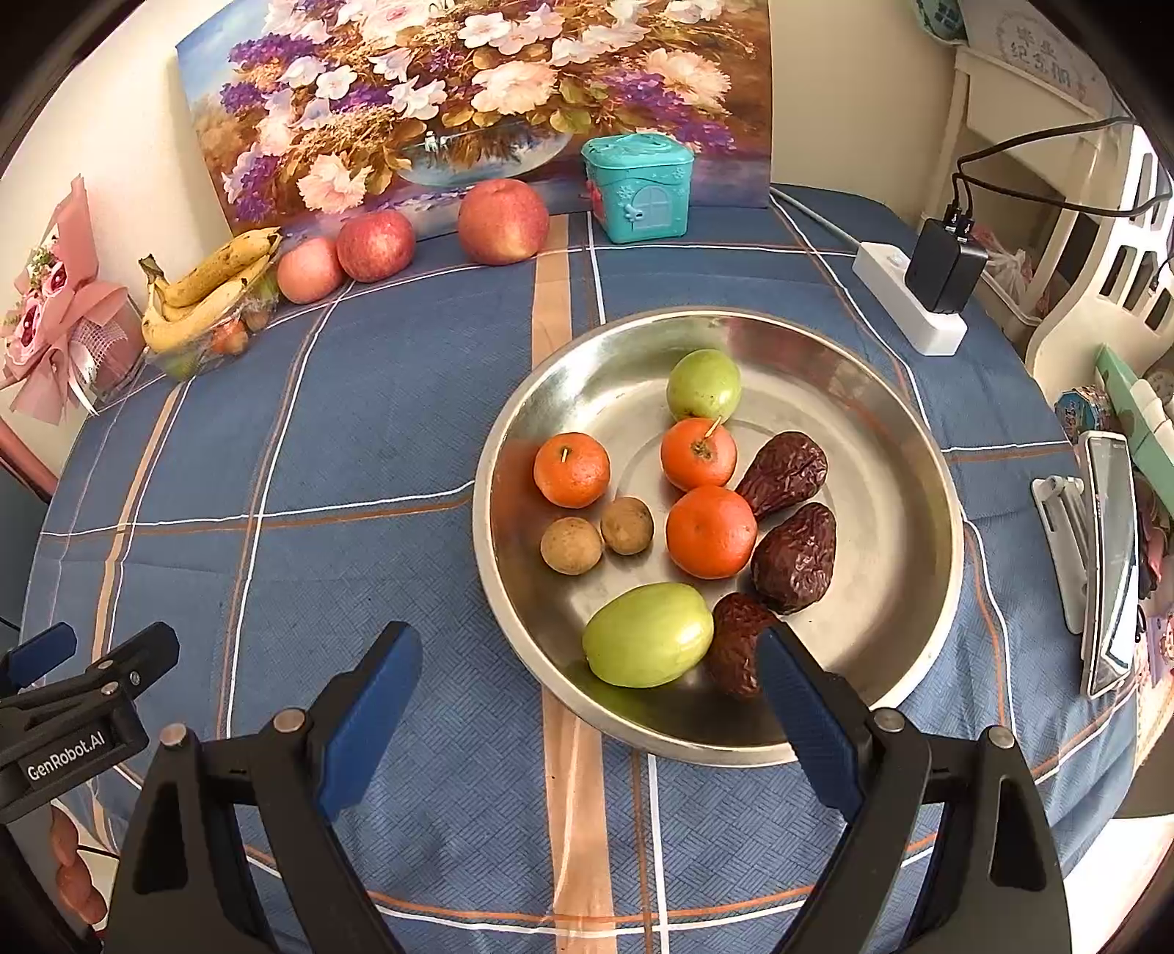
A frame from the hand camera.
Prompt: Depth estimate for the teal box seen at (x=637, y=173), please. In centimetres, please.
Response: 27.2 centimetres.

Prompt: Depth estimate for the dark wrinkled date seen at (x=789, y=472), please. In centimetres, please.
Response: 18.9 centimetres.

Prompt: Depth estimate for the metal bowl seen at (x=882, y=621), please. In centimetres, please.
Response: 16.9 centimetres.

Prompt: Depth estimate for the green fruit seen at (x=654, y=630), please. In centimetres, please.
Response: 15.6 centimetres.

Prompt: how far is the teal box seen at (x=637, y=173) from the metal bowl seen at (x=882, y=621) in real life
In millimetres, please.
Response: 335 millimetres.

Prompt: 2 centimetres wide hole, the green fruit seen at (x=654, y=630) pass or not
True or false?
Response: False.

